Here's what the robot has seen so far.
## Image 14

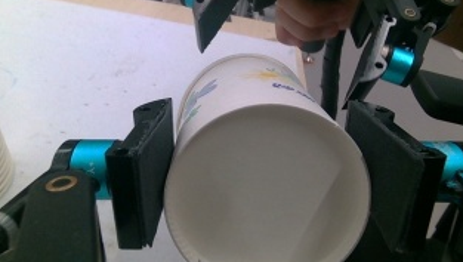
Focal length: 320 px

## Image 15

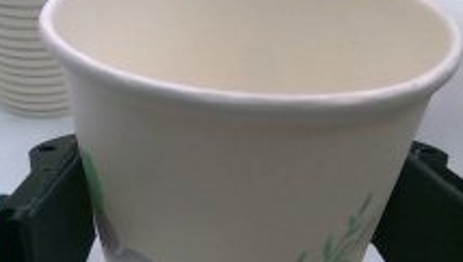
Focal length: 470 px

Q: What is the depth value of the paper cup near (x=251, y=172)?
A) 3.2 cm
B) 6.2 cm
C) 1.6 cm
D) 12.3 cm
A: B) 6.2 cm
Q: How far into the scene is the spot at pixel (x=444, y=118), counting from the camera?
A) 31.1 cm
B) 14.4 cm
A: A) 31.1 cm
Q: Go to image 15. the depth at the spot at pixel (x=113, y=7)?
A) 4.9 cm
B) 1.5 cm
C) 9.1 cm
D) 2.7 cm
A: C) 9.1 cm
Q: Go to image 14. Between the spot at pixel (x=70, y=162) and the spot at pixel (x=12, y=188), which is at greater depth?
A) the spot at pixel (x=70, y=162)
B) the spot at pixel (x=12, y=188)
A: B) the spot at pixel (x=12, y=188)
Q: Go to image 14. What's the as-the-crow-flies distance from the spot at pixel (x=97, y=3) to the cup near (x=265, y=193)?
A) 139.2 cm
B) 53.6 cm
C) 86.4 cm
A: B) 53.6 cm
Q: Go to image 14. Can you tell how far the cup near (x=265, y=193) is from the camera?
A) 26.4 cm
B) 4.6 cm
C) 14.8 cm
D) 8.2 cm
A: D) 8.2 cm
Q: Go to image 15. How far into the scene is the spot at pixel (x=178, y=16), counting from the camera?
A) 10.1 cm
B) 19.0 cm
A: A) 10.1 cm
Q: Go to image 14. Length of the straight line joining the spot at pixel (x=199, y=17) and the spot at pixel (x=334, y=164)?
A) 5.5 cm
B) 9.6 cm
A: B) 9.6 cm
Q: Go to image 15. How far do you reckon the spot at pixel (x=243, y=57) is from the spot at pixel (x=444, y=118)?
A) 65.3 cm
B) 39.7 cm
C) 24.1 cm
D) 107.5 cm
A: C) 24.1 cm
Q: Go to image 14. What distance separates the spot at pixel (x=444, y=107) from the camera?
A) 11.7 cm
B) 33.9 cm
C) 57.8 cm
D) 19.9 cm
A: B) 33.9 cm
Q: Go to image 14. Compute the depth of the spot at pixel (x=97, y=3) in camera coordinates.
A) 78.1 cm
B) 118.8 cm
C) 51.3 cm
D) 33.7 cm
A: C) 51.3 cm
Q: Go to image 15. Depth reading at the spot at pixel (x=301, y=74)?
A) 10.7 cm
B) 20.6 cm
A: A) 10.7 cm
